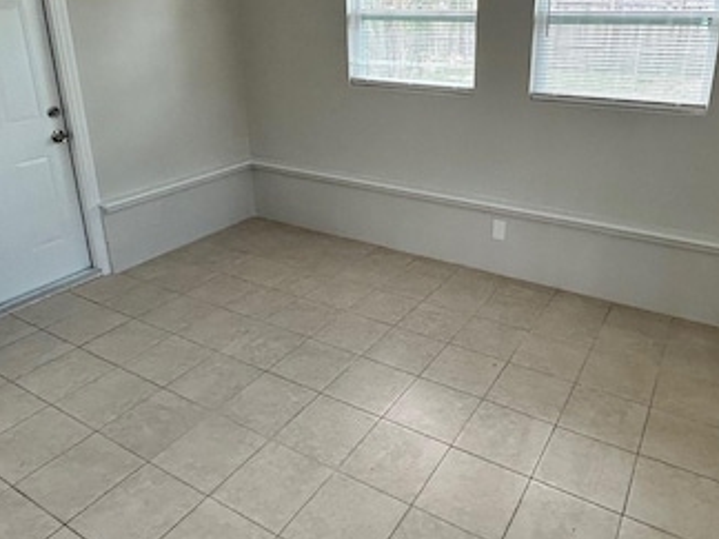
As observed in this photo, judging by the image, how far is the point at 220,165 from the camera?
4.29 metres

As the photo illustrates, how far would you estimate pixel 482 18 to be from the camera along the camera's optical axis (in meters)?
3.02

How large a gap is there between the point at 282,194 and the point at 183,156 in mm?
809

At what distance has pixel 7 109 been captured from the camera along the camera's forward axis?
3068 millimetres

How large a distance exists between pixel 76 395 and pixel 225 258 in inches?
57.6

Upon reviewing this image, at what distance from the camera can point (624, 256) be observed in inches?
120

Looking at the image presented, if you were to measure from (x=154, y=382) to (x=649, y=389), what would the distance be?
2.24 metres

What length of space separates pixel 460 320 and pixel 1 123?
105 inches

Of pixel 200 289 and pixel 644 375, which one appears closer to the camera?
pixel 644 375

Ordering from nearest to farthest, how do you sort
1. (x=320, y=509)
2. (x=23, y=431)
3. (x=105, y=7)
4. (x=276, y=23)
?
(x=320, y=509) < (x=23, y=431) < (x=105, y=7) < (x=276, y=23)

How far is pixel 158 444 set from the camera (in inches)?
94.5

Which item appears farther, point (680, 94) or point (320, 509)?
point (680, 94)

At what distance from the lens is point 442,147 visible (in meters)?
3.50

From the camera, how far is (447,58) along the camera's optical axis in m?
3.27

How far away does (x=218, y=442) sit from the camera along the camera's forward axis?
7.86ft

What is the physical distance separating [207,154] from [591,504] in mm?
3318

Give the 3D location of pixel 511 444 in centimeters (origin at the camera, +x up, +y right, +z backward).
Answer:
(-67, 61, -229)

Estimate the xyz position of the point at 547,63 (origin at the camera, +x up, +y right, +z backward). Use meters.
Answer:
(1.16, 1.05, -2.91)

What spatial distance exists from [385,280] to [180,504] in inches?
71.2

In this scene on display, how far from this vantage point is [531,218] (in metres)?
3.28

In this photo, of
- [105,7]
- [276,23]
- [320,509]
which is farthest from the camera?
[276,23]

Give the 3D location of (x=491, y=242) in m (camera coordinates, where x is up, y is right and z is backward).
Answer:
(0.19, 0.86, -3.53)

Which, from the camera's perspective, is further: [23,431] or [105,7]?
[105,7]
